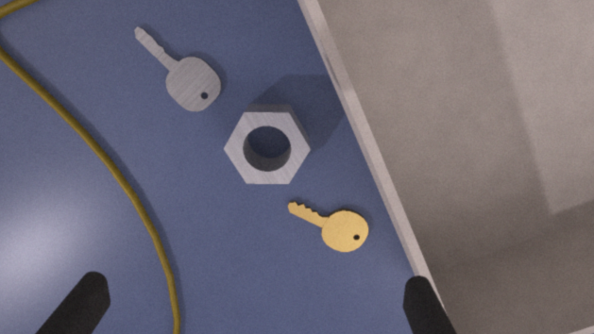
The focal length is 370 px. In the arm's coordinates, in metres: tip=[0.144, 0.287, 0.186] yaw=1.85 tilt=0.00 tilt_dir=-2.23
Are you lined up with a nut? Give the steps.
Nut: at (260, 164)
Where the gripper would land: (273, 173)
Offset right in the image ≈ -0.008 m
Offset up in the image ≈ 0.001 m
Image right, in the arm's axes = (cos(yaw), sin(yaw)) = (cos(1.85), sin(1.85)) = (-0.276, 0.961)
Image up, in the arm's axes = (-sin(yaw), cos(yaw)) = (-0.961, -0.276)
Move = offset right * image right + offset up * image up = -0.008 * (-0.276, 0.961) + 0.001 * (-0.961, -0.276) = (0.001, -0.008) m
New position = tip + move = (0.144, 0.287) + (0.001, -0.008) = (0.145, 0.279) m
Length of the move = sqrt(0.001^2 + (-0.008)^2) = 0.008 m
Lined up (within 0.02 m)? 0.008 < 0.02, so yes
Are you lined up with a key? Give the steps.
Key: at (335, 225)
Where the gripper would land: (273, 173)
Offset right in the image ≈ 0.036 m
Offset up in the image ≈ -0.042 m
Image right, in the arm's axes = (cos(yaw), sin(yaw)) = (cos(1.85), sin(1.85)) = (-0.276, 0.961)
Image up, in the arm's axes = (-sin(yaw), cos(yaw)) = (-0.961, -0.276)
Move = offset right * image right + offset up * image up = 0.036 * (-0.276, 0.961) + (-0.042) * (-0.961, -0.276) = (0.030, 0.046) m
New position = tip + move = (0.144, 0.287) + (0.030, 0.046) = (0.174, 0.333) m
Length of the move = sqrt(0.030^2 + 0.046^2) = 0.055 m
Lined up (within 0.02 m)? 0.055 >= 0.02, so no
